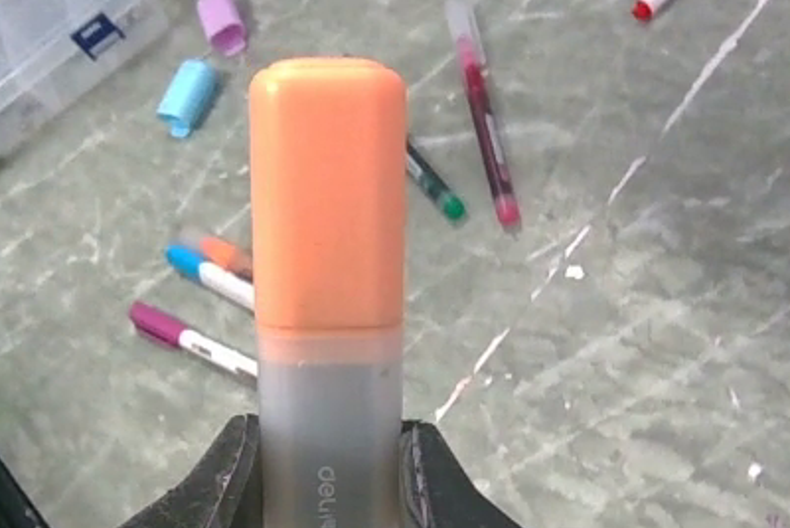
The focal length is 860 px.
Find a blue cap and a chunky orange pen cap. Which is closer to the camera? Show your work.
Blue cap: pixel (190, 93), depth ~ 50.5 cm
Chunky orange pen cap: pixel (328, 103), depth ~ 12.4 cm
Comparison: 12.4 < 50.5
Closer to the camera: chunky orange pen cap
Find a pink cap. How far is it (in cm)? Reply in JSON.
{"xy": [218, 10], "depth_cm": 52.1}
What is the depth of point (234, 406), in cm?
42.2
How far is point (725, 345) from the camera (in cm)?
33.5
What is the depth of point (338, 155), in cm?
12.6
